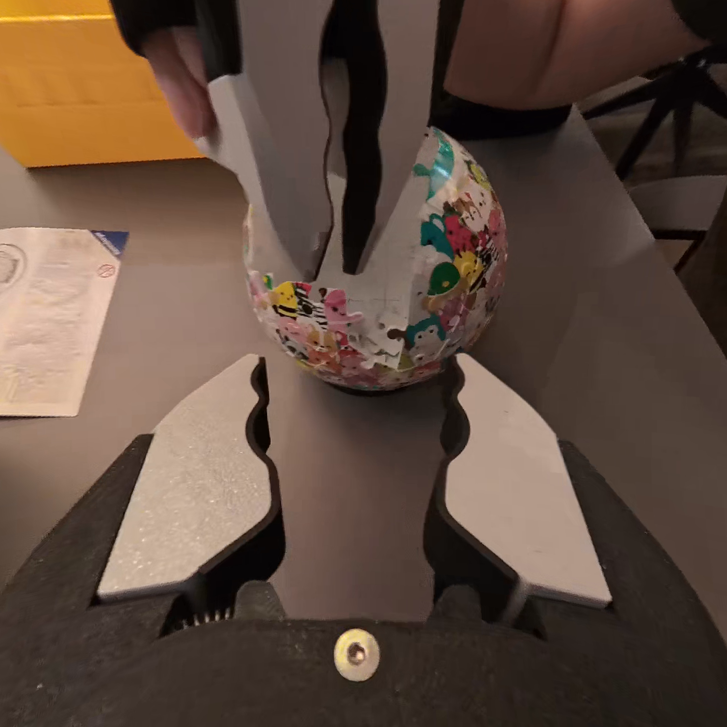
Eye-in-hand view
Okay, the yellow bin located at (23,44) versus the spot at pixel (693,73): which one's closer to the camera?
Looks like the yellow bin located at (23,44).
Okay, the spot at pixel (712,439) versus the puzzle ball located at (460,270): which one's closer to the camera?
Looks like the puzzle ball located at (460,270).
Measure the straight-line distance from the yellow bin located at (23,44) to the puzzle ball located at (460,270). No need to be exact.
Estimated: 31 centimetres.
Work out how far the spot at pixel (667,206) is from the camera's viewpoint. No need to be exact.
Maybe 48 centimetres.
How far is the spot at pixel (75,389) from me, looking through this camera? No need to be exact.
About 24 centimetres.
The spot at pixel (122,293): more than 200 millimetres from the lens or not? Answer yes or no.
Yes
